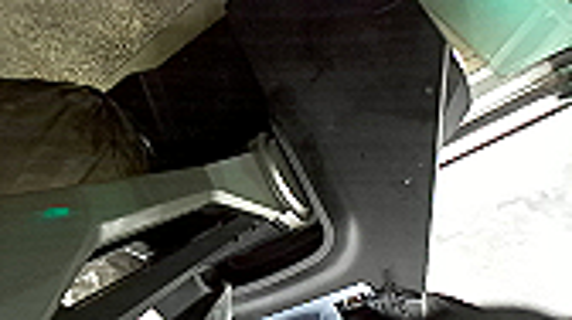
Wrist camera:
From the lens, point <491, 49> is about 0.514m away.
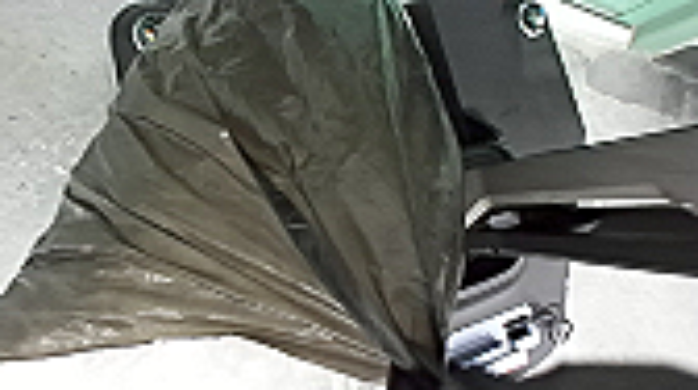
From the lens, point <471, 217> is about 0.317m away.
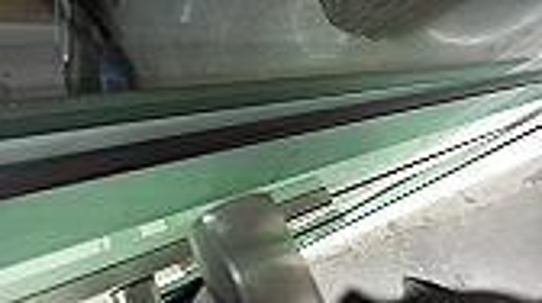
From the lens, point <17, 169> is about 0.101m away.
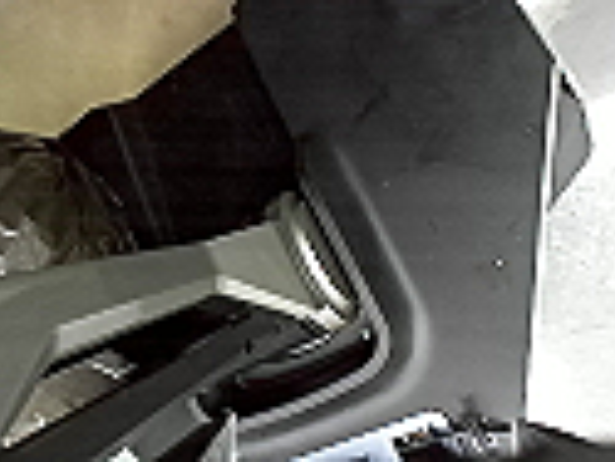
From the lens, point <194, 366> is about 0.232m away.
